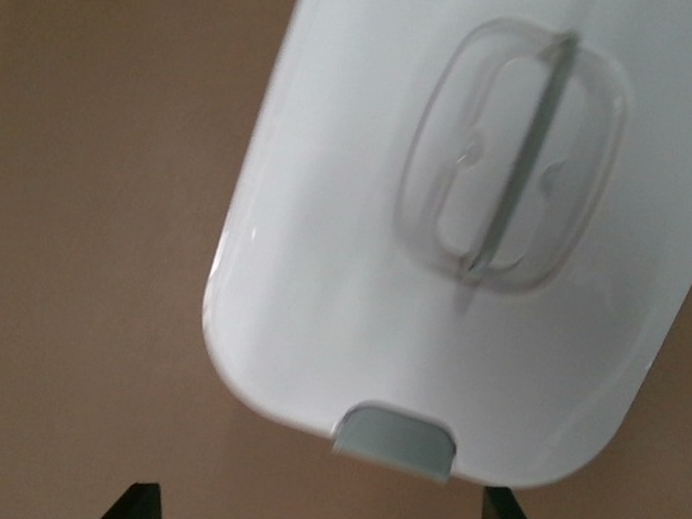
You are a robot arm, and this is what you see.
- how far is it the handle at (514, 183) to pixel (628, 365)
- 11.9 cm
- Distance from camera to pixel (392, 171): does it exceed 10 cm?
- yes
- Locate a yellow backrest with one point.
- not in this picture
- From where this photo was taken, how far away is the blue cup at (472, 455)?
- blue cup not found
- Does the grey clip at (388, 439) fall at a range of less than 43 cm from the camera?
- yes
